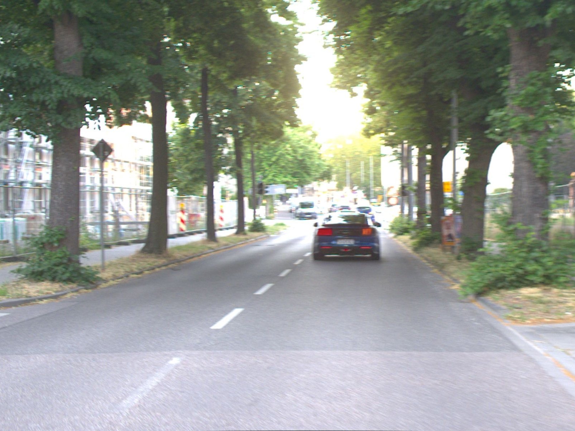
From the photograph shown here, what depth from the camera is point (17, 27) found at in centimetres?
2526

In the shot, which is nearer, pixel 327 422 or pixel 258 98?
pixel 327 422

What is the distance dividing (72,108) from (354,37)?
49.8ft

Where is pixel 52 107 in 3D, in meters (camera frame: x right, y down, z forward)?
(-4.47, -2.04, 23.45)

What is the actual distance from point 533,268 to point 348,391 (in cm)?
907

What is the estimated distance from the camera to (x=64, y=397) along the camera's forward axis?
31.5 feet

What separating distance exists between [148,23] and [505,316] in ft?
43.7

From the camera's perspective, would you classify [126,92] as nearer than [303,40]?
Yes

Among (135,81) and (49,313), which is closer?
(49,313)

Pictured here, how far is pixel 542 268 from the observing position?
710 inches

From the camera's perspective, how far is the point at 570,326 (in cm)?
1446

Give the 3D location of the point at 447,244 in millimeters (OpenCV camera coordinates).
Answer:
(5279, 930, 40526)

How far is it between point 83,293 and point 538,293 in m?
8.55

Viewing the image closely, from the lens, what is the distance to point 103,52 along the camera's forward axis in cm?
2365

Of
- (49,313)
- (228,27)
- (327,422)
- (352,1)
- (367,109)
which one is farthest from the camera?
(367,109)

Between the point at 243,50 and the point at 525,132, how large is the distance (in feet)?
63.3

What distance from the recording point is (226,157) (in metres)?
59.4

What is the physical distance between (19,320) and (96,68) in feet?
27.6

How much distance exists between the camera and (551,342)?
13157 mm

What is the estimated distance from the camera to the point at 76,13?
76.7 ft

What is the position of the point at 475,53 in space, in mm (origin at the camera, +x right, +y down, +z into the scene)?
(4324, -3709, 28319)

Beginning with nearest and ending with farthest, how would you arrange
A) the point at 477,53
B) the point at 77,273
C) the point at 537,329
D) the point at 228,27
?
the point at 537,329
the point at 77,273
the point at 477,53
the point at 228,27

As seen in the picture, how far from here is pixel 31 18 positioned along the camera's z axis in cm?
2420
